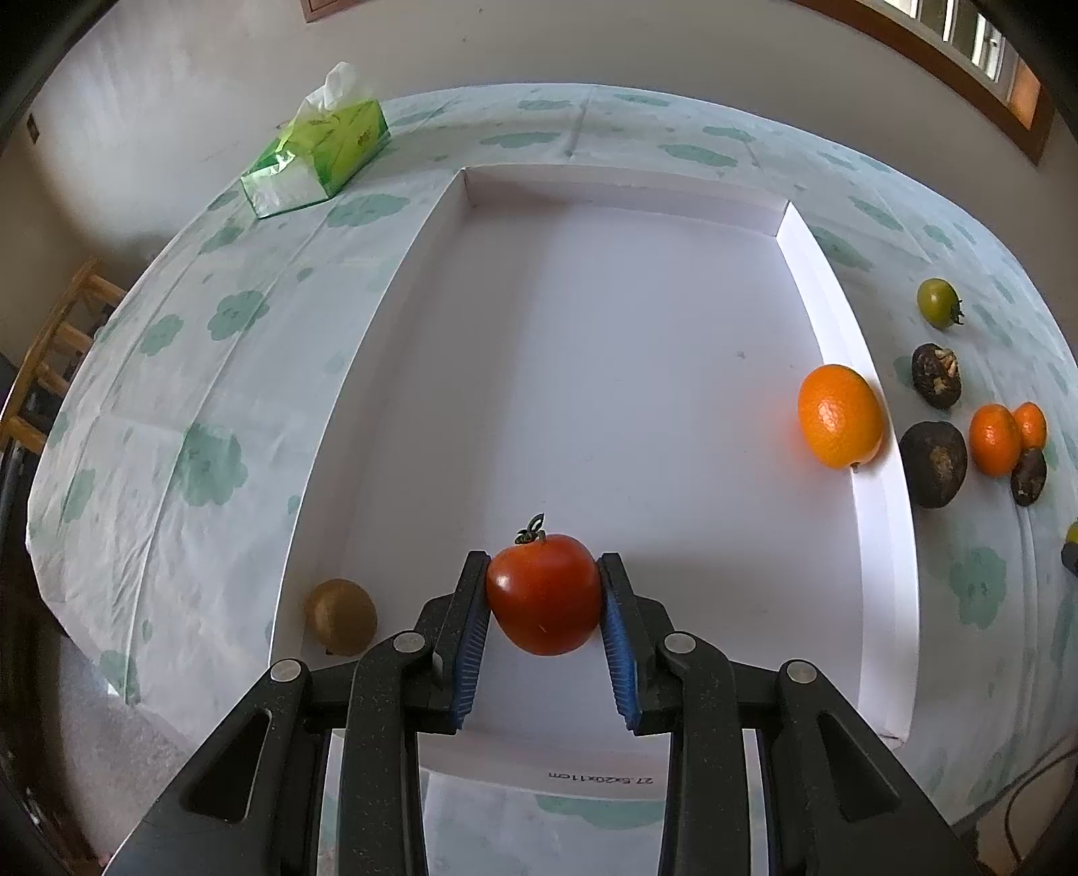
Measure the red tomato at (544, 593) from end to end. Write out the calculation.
Real span ≈ 3.1 cm
Endpoints: (505, 633), (588, 550)
Apparent span = √((588 − 505)² + (633 − 550)²) = 117 px
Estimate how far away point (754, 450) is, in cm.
14.8
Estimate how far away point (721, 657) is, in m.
0.07
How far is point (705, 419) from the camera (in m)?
0.15
